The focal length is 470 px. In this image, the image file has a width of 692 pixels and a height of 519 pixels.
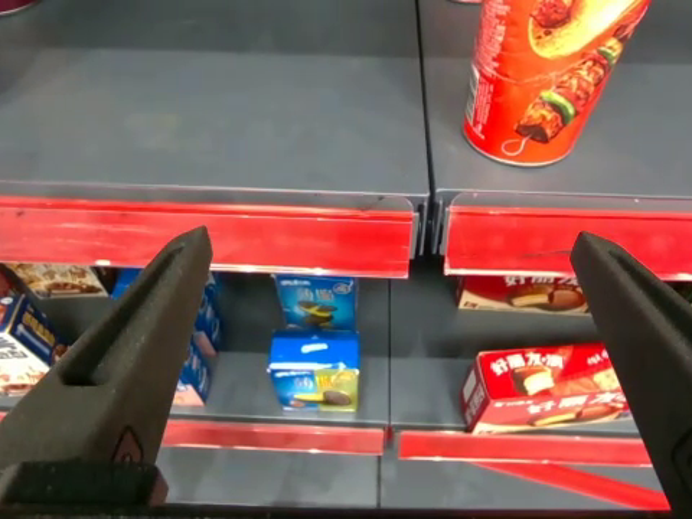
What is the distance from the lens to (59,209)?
27.4 centimetres

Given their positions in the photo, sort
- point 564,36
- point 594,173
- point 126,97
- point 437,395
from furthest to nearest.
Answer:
point 437,395 > point 126,97 > point 594,173 > point 564,36

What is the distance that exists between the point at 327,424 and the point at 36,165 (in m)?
0.420

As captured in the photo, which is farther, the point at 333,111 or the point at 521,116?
the point at 333,111

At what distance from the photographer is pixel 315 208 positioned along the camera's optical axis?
0.876 feet

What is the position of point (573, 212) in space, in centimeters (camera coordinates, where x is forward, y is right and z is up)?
(25.4, 12.4, 2.6)

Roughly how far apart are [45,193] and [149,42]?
0.530 ft

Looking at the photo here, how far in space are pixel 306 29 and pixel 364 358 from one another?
0.405 metres

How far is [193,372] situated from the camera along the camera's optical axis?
54.7 cm

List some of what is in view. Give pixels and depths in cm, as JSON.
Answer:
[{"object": "red can", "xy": [545, 72], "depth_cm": 22.7}]

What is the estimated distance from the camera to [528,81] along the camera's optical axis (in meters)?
0.233

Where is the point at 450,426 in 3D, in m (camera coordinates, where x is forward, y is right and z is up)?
(0.572, 0.127, -0.204)

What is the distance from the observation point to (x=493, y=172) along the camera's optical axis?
0.271 meters

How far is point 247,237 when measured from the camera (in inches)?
10.84

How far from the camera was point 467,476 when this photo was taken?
2.723 feet

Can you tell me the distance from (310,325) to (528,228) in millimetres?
387

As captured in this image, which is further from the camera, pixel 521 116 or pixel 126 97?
pixel 126 97

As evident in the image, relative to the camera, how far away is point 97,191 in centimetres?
27.9
